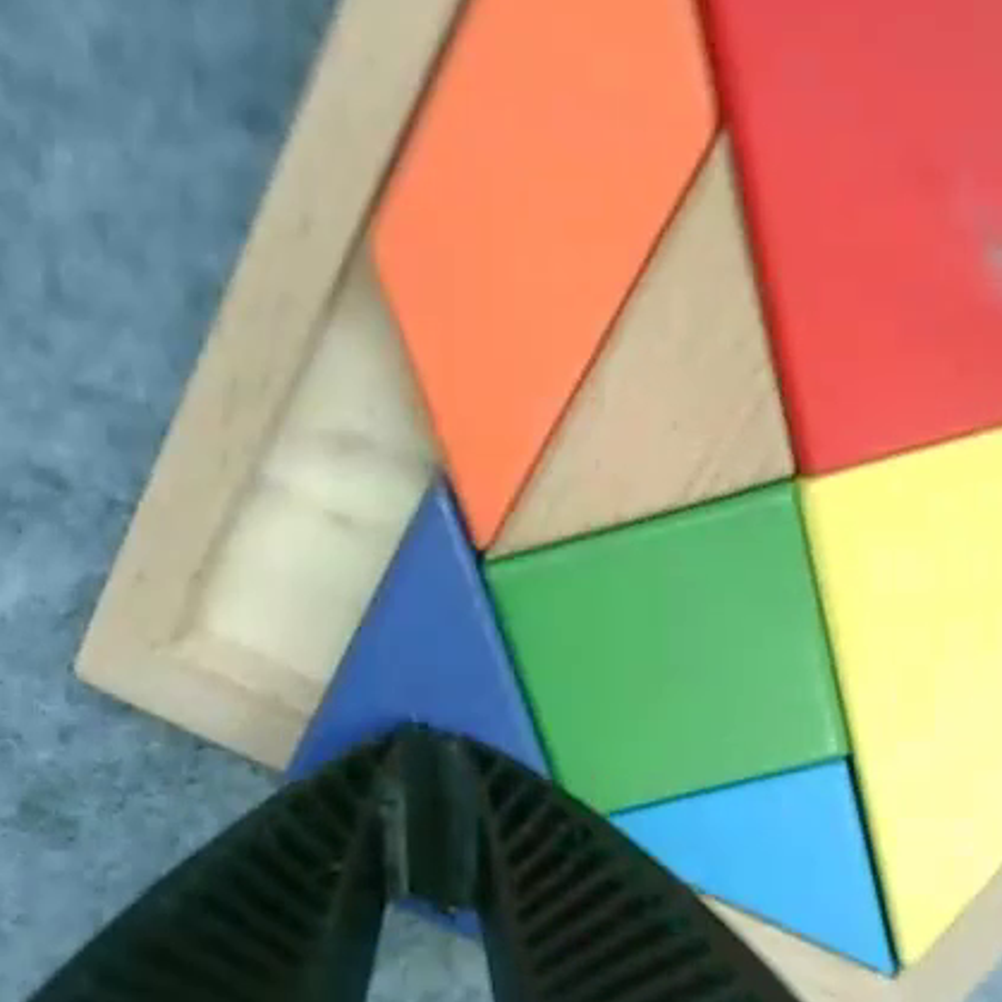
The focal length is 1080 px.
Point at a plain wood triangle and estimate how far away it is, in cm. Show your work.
Location: (675, 419)
Opposite edges: (606, 344), (788, 444)
Size in pixels = √((788 - 606)² + (444 - 344)²) = 208 px
Real size ≈ 2.2 cm
Depth = focal length · real size / size in pixels = 1080 · 2.2 / 208 = 11.4 cm
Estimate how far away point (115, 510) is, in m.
0.127
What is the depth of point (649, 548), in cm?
11.7
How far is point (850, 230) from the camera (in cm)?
10.4
